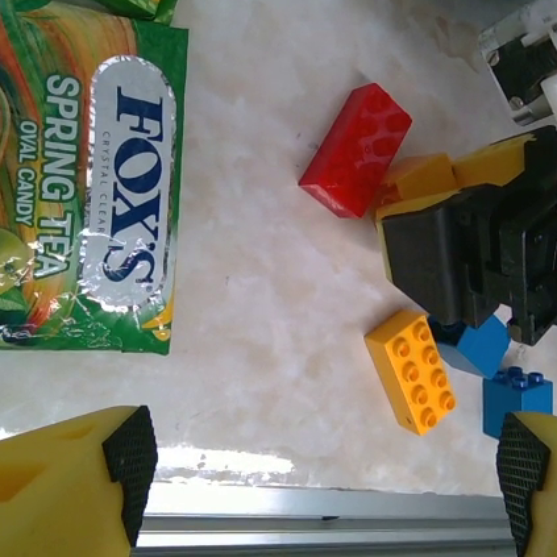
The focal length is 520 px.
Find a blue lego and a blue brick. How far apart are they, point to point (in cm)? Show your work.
Blue lego: pixel (514, 391), depth ≈ 32.6 cm
Blue brick: pixel (470, 349), depth ≈ 29.4 cm
Gap across the image ≈ 5.0 cm
Depth gap = 32.6 - 29.4 = 3.2 cm
Straight-line distance = sqrt(gap across the image^2 + depth gap^2) = sqrt(5.0^2 + 3.2^2) = 5.9 cm
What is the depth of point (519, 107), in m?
0.193
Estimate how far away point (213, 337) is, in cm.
24.5
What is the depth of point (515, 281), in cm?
19.6
